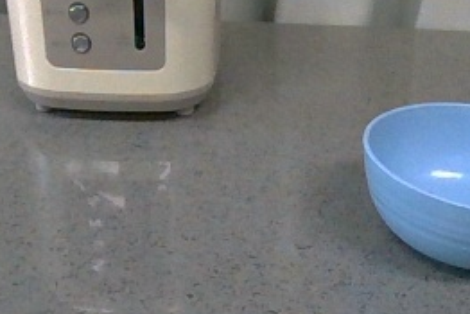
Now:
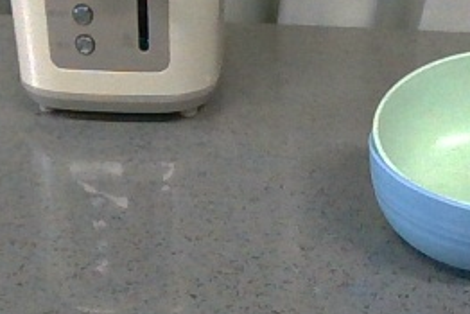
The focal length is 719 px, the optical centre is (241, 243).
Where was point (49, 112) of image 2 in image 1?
[45, 111]
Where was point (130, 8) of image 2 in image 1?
[126, 6]
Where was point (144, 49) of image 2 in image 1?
[140, 48]
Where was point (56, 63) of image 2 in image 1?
[52, 62]
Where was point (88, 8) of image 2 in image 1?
[84, 6]
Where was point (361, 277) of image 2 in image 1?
[358, 276]
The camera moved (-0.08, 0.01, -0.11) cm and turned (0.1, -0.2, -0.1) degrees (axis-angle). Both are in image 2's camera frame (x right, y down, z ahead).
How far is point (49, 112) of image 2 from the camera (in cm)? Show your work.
Same point in image 1: (45, 111)
Lens distortion: small
Corrected for the turn = (45, 111) rotated by (-0.1, 0.2, 0.1) degrees = (48, 112)
Shift in x = 48 - 49 = -1 px, too small to triangulate
Estimated depth ≈ 55.9 cm
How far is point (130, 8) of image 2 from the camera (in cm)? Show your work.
Same point in image 1: (126, 6)
Lens distortion: small
Corrected for the turn = (126, 6) rotated by (-0.1, 0.2, 0.1) degrees = (129, 7)
Shift in x = 129 - 130 = -1 px, too small to triangulate
Estimated depth ≈ 48.0 cm
